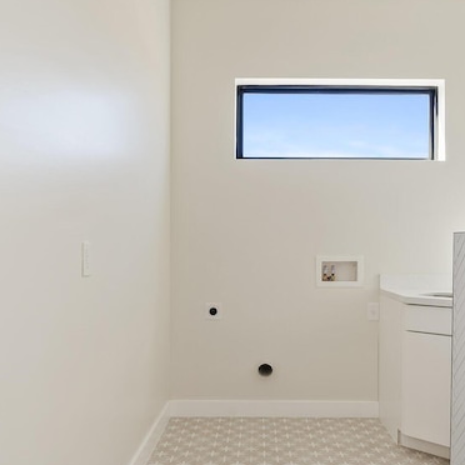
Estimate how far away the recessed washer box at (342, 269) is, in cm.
349.4
